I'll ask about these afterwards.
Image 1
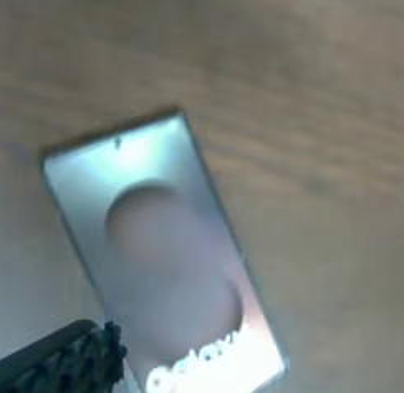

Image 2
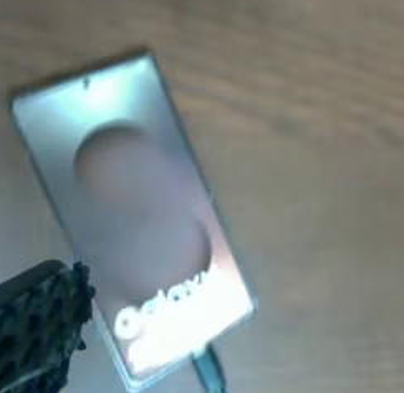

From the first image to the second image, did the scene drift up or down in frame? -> up
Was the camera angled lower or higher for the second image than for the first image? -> lower
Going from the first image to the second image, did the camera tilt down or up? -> down
